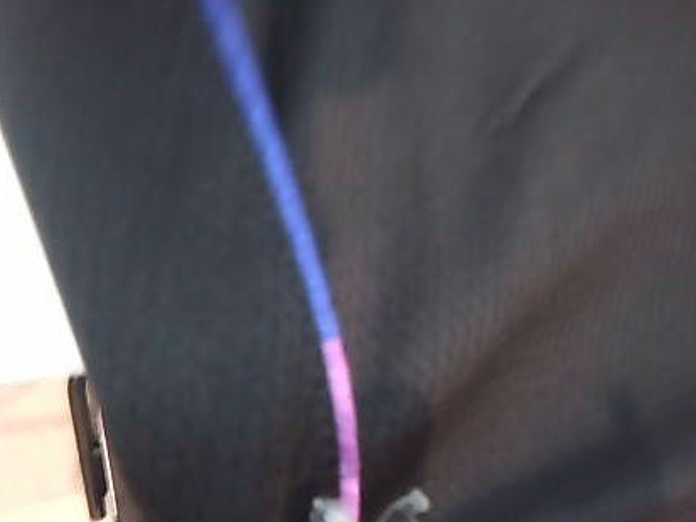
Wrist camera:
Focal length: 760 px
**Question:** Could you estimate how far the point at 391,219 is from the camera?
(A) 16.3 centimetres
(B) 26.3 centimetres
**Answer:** A

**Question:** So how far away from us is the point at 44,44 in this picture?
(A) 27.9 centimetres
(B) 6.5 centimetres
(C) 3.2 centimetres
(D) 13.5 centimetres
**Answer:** D

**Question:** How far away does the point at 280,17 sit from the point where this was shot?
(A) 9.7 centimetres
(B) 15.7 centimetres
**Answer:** B

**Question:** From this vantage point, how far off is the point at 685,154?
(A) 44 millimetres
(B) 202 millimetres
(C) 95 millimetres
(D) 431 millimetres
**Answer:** B

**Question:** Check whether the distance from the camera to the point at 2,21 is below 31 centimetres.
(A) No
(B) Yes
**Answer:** B

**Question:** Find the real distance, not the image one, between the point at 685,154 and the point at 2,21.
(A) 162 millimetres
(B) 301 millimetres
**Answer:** A

